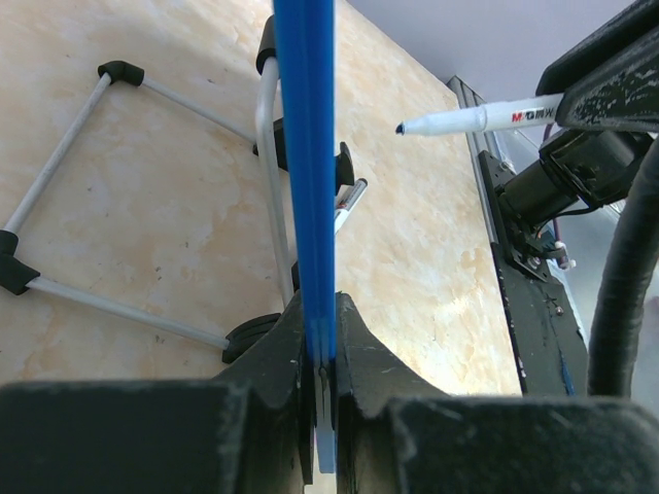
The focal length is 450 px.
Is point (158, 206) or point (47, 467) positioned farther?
point (158, 206)

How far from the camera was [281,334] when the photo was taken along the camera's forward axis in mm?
92

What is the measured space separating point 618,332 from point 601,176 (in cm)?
41.1

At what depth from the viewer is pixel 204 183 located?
0.254 m

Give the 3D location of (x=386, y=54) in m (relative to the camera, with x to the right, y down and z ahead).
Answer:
(0.076, -0.258, 0.594)

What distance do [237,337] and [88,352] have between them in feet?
0.197

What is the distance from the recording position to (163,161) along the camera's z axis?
24.4cm

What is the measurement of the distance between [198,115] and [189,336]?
0.154 metres

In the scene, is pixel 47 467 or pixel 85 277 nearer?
pixel 47 467

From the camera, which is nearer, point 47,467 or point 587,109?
point 47,467

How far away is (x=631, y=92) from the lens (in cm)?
15.1

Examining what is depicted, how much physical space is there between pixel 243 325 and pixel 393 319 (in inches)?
4.68

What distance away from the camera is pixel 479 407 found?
3.2 cm

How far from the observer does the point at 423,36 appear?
69.2 cm

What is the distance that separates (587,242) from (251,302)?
0.609 m

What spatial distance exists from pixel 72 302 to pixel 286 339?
126 millimetres

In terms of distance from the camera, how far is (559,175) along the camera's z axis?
1.516ft

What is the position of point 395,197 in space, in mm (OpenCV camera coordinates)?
(57, -43, 387)

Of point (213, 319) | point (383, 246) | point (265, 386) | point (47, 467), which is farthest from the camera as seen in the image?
point (383, 246)

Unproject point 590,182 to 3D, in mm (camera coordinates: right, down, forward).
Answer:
(258, -64, 441)

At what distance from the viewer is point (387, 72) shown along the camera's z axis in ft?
1.809

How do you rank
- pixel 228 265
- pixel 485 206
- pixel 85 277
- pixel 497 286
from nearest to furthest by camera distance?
pixel 85 277 → pixel 228 265 → pixel 497 286 → pixel 485 206

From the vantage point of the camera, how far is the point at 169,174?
24.2 centimetres
